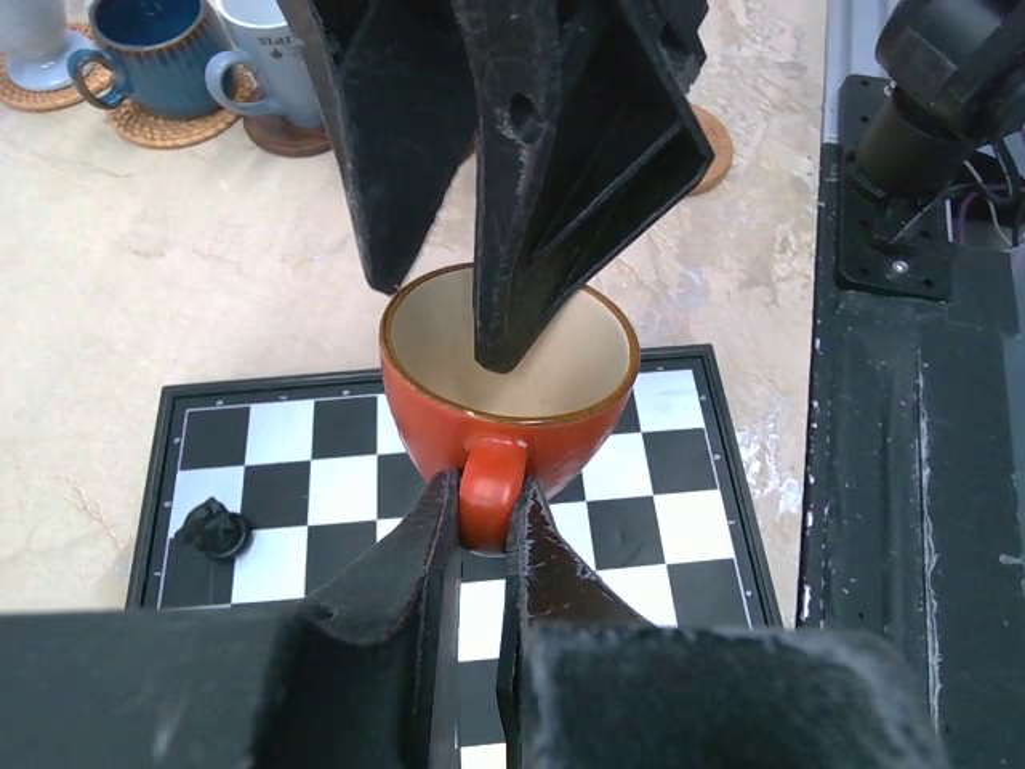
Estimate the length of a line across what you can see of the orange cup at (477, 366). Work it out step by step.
True size ≈ 6.5 cm
Edge pixels: (399, 293), (582, 465)
Size in the image = √((582 − 399)² + (465 − 293)²) = 251 px
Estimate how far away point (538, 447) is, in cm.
13.8
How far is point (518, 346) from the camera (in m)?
0.170
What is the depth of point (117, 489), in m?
0.347
